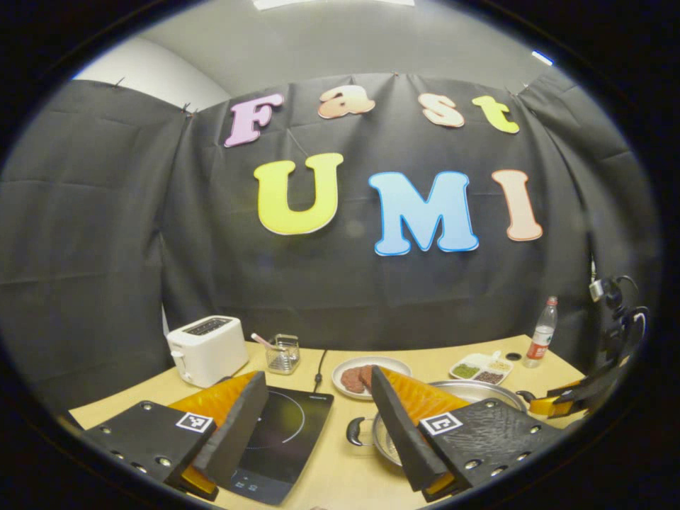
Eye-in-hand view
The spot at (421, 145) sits 734 mm from the camera.
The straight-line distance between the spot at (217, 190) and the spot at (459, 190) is 971 mm.
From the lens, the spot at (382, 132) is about 753 mm away.
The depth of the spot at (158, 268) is 789 mm.
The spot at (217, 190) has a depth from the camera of 839 mm.
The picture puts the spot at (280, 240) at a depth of 796 mm.
